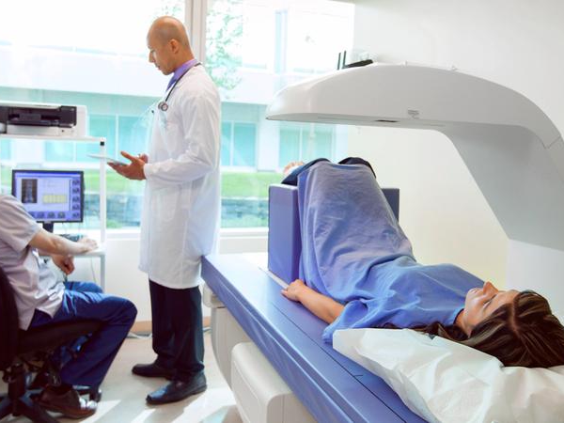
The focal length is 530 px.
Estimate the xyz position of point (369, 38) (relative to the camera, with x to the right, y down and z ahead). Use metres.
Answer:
(0.58, -1.13, 3.46)

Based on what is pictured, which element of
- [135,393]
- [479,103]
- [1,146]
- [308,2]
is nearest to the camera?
[479,103]

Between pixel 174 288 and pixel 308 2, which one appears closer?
pixel 174 288

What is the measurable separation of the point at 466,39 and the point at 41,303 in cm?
227

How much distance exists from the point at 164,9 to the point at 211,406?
2525 millimetres

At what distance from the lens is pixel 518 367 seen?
99cm

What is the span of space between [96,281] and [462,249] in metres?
2.20

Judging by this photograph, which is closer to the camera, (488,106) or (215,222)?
(488,106)

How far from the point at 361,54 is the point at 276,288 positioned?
2.12m

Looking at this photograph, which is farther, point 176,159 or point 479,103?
point 176,159

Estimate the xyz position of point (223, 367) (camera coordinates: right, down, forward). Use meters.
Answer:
(-0.24, 0.64, 2.17)

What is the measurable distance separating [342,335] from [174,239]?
1.40 meters

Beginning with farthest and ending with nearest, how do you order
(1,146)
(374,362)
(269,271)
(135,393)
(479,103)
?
(1,146), (135,393), (269,271), (479,103), (374,362)

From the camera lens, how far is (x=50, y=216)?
9.66 ft

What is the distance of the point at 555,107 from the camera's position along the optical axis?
6.96 feet

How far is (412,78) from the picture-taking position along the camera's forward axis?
4.22 feet

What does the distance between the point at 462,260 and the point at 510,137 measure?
1298mm

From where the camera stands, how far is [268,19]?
3.83 m

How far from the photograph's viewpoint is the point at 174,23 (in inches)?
98.2

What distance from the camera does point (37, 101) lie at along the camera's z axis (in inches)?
130

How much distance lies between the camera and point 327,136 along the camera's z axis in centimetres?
418

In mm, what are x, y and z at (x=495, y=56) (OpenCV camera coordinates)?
(986, -712, 2435)

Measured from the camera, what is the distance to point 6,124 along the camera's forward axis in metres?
2.87
